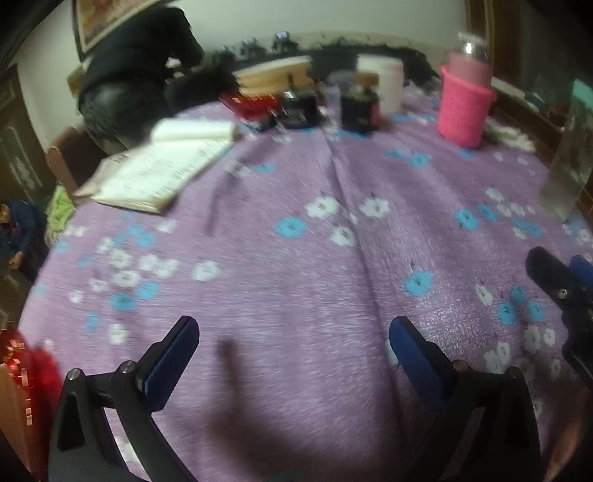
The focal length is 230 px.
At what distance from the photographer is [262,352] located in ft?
0.356

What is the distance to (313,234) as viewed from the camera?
0.499 ft

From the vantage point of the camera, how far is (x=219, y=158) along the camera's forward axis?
25.2cm

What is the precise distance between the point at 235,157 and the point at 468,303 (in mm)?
256

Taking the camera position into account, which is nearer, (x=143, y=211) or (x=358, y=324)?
(x=358, y=324)

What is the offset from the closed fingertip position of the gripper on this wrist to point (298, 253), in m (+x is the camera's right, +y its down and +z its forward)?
(0.004, -0.033, 0.014)

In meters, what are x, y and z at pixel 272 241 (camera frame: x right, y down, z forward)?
(-0.014, -0.006, 0.154)

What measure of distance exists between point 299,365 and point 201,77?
1.491 meters

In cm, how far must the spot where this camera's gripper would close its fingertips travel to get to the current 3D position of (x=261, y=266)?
3.4

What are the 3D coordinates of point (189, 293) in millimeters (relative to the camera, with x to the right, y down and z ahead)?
(-67, 28, 136)

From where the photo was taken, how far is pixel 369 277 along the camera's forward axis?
128 mm

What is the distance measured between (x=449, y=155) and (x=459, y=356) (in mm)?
232

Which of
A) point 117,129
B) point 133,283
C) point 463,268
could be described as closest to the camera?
point 463,268

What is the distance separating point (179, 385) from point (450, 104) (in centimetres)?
40.1

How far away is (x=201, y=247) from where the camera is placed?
0.526ft

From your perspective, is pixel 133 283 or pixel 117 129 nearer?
pixel 133 283

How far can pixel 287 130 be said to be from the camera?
0.282 meters

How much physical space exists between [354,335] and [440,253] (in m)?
0.084

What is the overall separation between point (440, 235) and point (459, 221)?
0.030m

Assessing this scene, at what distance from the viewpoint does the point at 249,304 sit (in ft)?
0.417

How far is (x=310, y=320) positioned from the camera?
116mm

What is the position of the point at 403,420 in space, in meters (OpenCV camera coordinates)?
(0.052, 0.080, 0.076)

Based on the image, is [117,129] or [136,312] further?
[117,129]

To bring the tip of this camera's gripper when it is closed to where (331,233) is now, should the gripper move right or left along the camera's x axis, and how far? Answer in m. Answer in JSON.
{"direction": "right", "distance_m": 0.026}

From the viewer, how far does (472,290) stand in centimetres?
11.1

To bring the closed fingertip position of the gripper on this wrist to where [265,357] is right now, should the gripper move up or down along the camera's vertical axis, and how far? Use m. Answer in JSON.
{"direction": "down", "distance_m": 0.019}

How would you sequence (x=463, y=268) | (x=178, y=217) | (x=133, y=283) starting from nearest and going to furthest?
(x=463, y=268) < (x=133, y=283) < (x=178, y=217)
